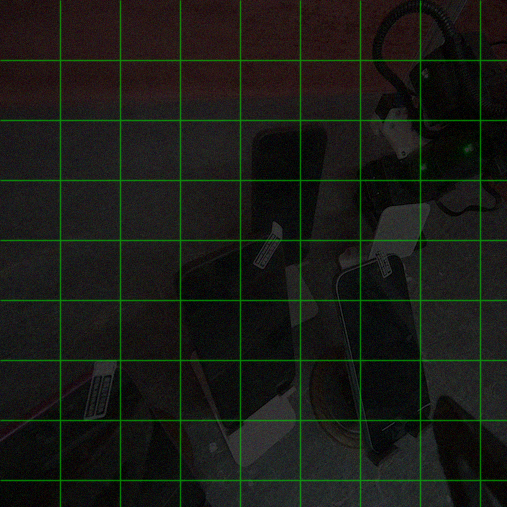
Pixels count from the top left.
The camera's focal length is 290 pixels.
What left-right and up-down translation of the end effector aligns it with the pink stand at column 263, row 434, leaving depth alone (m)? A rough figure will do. 0.03 meters to the left / 0.17 meters down
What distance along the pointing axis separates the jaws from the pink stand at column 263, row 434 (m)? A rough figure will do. approx. 0.11 meters
